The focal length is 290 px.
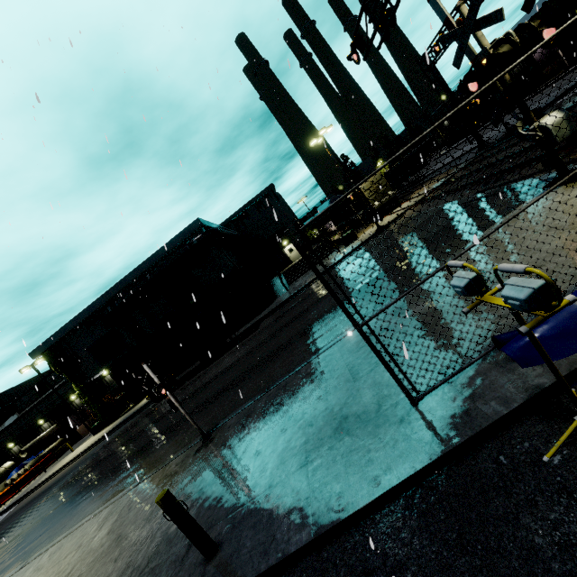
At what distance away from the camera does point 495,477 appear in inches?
112

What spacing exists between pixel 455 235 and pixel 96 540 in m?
14.1

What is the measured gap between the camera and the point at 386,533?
10.1ft

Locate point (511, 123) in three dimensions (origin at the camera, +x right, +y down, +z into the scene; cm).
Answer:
(2069, -1534, 2675)

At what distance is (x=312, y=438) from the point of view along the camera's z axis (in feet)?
16.8

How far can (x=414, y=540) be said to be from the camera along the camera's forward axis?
9.35 ft

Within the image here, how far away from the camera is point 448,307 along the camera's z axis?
19.4 feet

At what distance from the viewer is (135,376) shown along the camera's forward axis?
25.4 feet

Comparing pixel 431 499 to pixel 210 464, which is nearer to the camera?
pixel 431 499

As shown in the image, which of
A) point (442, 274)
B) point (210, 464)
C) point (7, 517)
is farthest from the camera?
point (7, 517)

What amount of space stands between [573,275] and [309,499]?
16.6 feet

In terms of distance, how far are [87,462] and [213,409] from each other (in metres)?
16.1

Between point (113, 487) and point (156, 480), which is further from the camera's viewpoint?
point (113, 487)

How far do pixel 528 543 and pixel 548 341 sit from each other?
2166 millimetres

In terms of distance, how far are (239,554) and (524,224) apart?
28.4 ft

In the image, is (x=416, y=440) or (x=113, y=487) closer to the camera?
(x=416, y=440)

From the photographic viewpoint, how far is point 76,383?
2962 centimetres

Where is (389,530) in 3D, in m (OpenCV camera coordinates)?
(1.08, 2.58, 3.08)

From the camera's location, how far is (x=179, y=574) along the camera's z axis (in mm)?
4359

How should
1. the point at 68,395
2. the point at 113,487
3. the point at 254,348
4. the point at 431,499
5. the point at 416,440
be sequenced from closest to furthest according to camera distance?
the point at 431,499 < the point at 416,440 < the point at 113,487 < the point at 254,348 < the point at 68,395

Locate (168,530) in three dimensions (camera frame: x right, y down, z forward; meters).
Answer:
(-2.34, 4.71, 5.62)

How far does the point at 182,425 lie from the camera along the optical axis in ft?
41.4

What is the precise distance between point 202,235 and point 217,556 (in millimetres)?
25090
